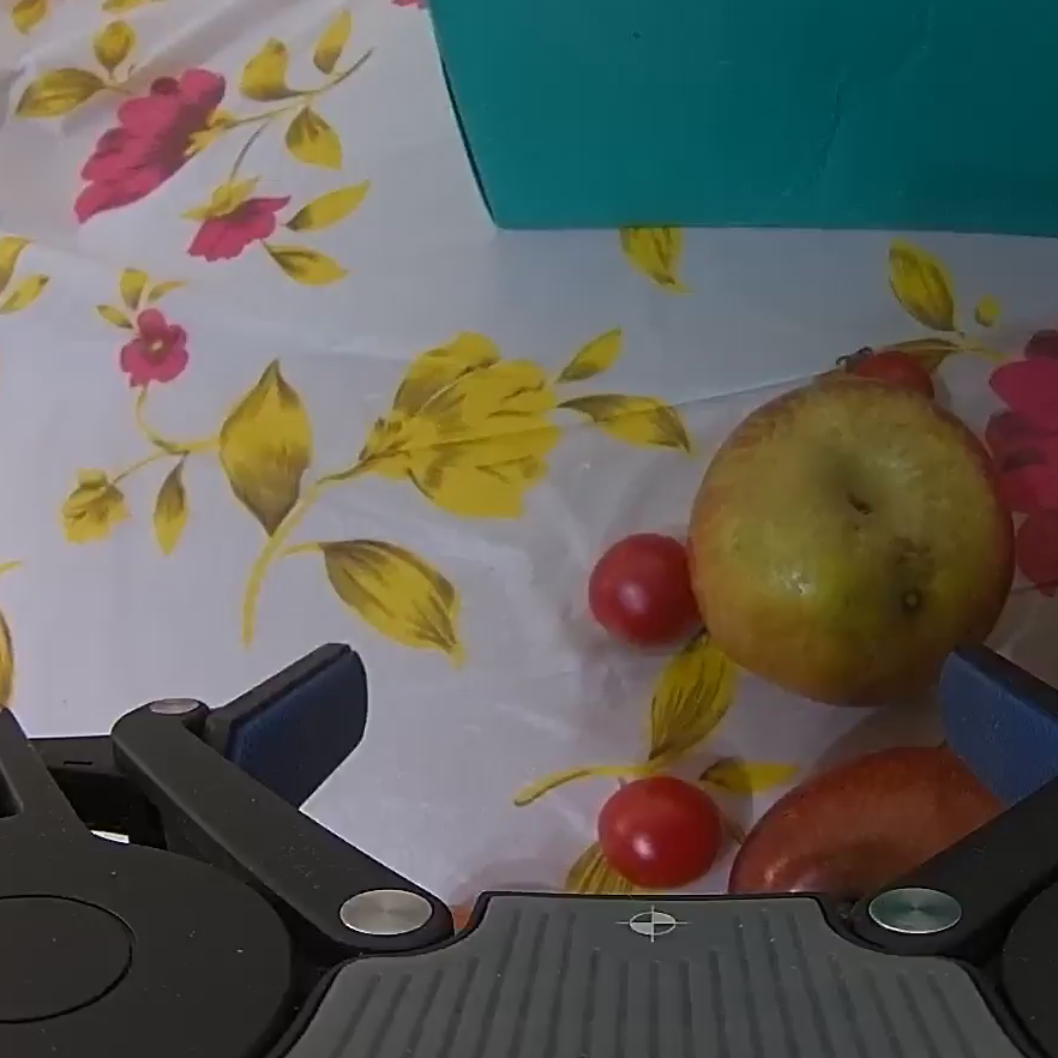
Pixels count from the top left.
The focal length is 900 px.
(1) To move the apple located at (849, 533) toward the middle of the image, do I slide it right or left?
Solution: left
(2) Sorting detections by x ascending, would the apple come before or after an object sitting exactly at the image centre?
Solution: after
